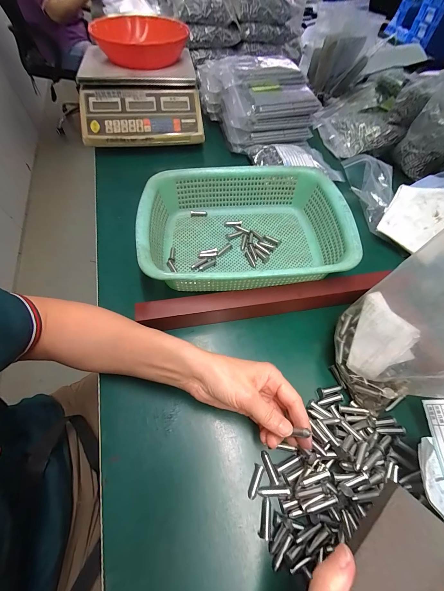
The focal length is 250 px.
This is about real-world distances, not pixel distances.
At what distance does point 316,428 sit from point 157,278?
9.59 inches

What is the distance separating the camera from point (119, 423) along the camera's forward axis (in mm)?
275

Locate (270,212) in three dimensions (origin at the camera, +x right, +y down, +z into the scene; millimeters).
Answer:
(90, -154, 461)

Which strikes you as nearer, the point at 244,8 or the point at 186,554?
the point at 186,554

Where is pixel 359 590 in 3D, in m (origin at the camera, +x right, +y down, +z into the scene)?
(0.089, 0.193, 0.162)

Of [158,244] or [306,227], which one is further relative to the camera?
[306,227]

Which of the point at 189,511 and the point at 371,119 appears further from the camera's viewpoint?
the point at 371,119

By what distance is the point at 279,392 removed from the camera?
0.24 m

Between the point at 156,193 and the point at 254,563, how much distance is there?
1.488 feet

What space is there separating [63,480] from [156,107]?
0.69 m

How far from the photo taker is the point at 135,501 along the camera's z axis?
9.45 inches

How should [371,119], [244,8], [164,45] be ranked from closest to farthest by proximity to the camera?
[164,45], [371,119], [244,8]

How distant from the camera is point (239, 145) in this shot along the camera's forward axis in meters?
0.56

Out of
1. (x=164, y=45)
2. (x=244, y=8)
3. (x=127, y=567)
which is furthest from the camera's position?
(x=244, y=8)

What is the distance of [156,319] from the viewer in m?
0.31

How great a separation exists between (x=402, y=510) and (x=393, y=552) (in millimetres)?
25

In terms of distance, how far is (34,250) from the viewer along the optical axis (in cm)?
150.9

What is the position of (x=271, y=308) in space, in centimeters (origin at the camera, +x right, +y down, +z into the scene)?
(6.9, 1.8, 34.2)

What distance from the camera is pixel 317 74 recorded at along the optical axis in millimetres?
711

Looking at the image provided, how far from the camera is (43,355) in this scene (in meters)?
0.29

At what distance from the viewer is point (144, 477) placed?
251 millimetres

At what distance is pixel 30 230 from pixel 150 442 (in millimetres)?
1719

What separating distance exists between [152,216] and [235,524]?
14.96 inches
